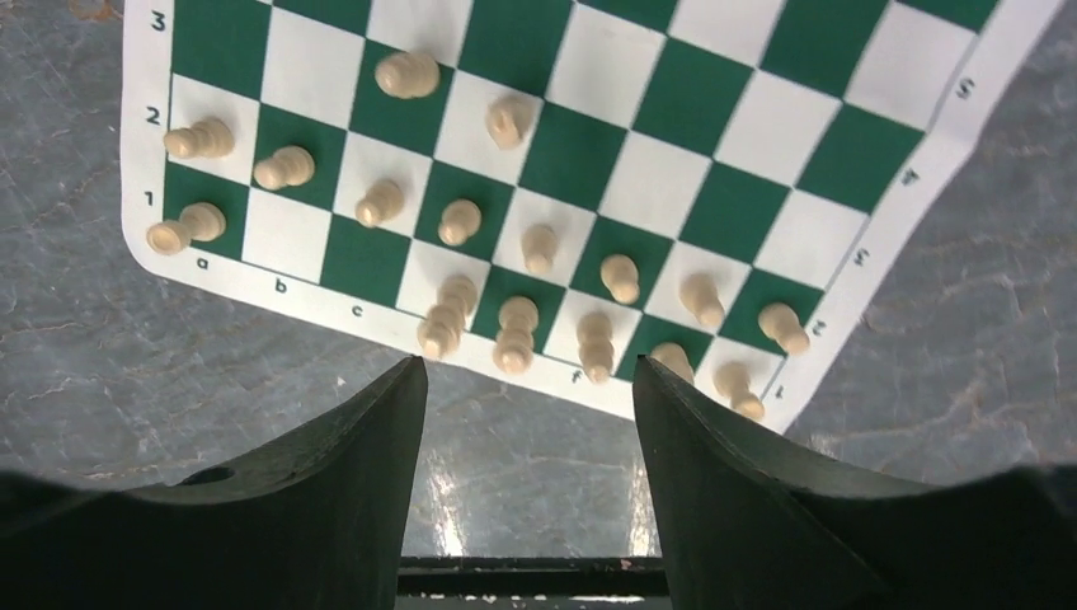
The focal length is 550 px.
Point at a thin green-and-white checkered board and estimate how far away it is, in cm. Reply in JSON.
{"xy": [749, 142], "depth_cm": 22.2}
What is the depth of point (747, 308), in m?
0.25
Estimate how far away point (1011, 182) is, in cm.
22.6
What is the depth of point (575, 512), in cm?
30.9
